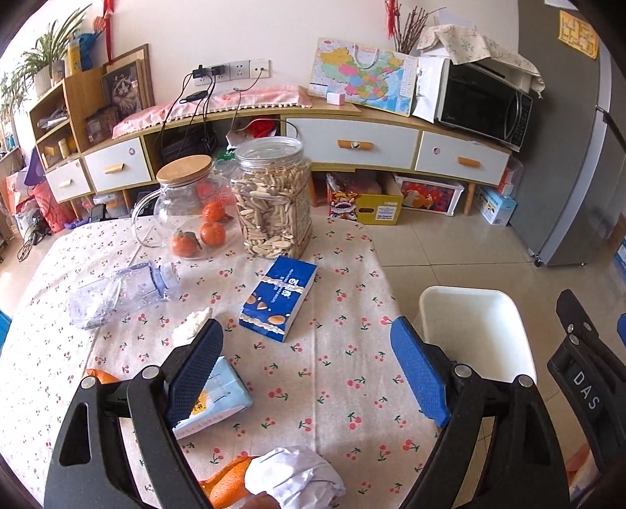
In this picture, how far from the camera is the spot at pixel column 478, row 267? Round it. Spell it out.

Thirty-one inches.

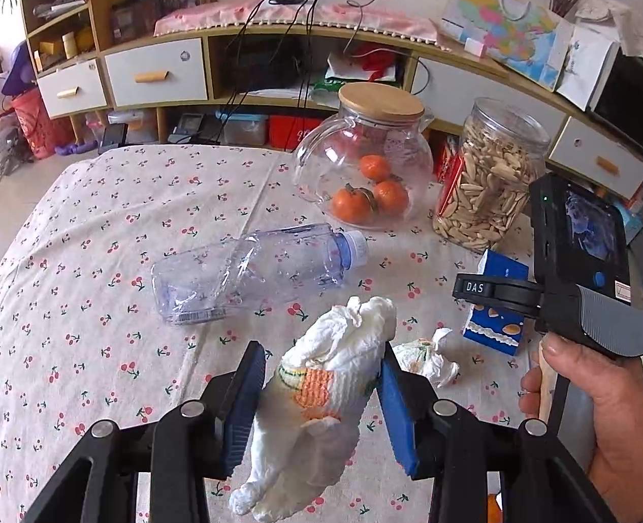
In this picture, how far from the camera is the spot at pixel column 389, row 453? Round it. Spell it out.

Eight inches.

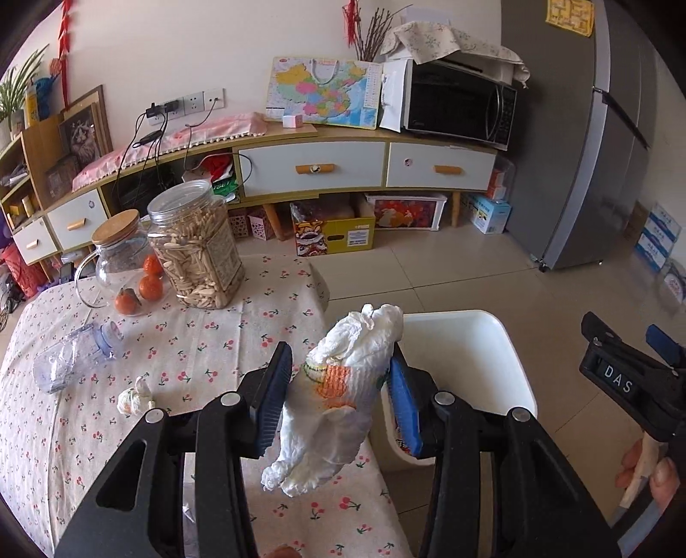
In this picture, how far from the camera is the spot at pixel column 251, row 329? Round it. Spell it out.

Twelve inches.

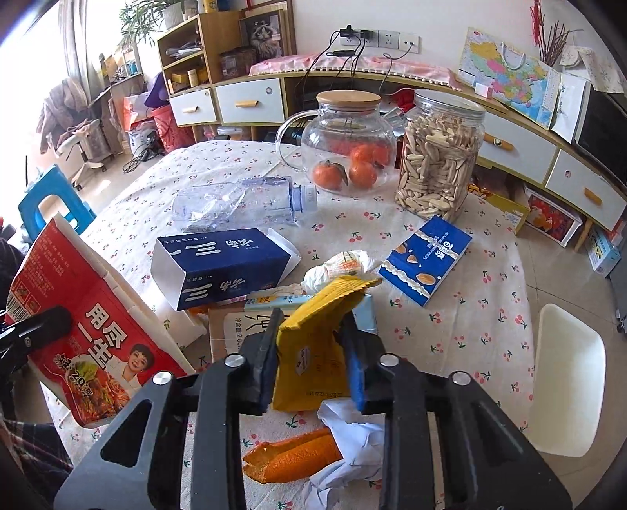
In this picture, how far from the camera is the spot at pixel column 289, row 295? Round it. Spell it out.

Seven inches.

